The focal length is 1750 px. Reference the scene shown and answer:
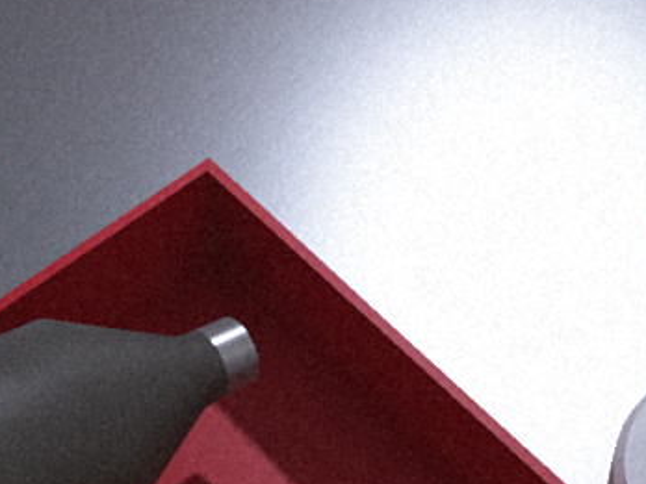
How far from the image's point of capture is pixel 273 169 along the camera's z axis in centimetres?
86.4

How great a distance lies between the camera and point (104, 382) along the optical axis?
0.656 metres

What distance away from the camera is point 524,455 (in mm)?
684

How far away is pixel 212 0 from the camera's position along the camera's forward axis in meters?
0.933

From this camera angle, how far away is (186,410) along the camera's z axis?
2.272 ft
